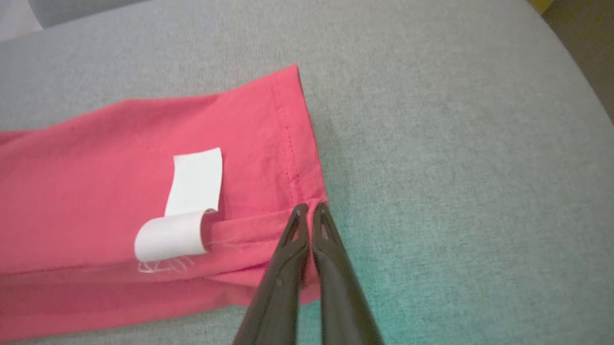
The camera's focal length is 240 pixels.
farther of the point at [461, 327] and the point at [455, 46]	The point at [455, 46].
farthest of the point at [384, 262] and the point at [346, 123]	The point at [346, 123].
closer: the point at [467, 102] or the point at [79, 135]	The point at [79, 135].
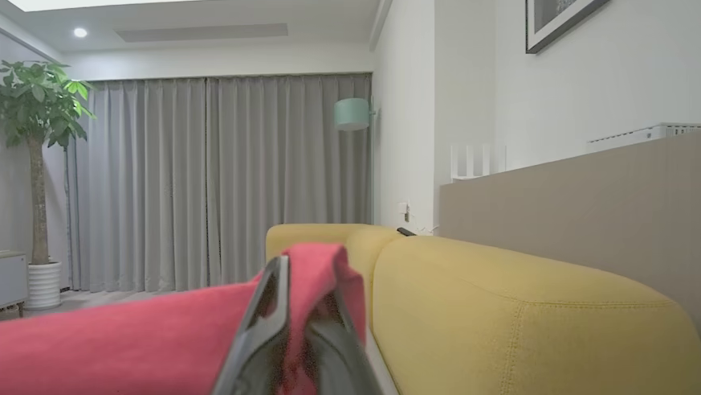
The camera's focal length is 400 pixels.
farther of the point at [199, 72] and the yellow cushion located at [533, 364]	The point at [199, 72].
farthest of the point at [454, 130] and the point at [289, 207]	The point at [289, 207].
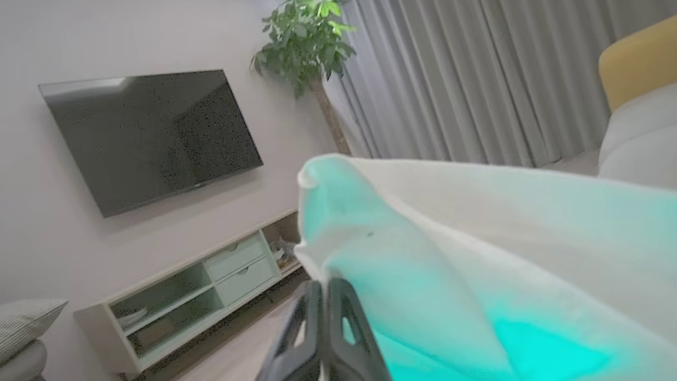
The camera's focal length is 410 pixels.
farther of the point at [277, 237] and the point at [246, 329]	The point at [277, 237].
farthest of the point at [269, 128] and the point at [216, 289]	The point at [269, 128].
